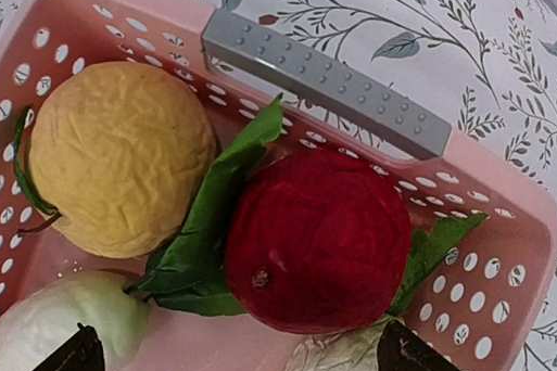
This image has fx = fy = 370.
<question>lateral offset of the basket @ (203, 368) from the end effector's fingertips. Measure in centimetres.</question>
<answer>1.7 cm to the left</answer>
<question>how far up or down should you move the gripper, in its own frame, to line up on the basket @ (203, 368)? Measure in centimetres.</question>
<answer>8.3 cm down</answer>
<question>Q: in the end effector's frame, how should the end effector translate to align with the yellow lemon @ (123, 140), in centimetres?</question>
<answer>3.5 cm to the left, 4.5 cm up</answer>
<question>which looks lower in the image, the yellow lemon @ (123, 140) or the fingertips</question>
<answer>the fingertips</answer>
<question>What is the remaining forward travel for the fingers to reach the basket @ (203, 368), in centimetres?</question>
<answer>~4.5 cm</answer>
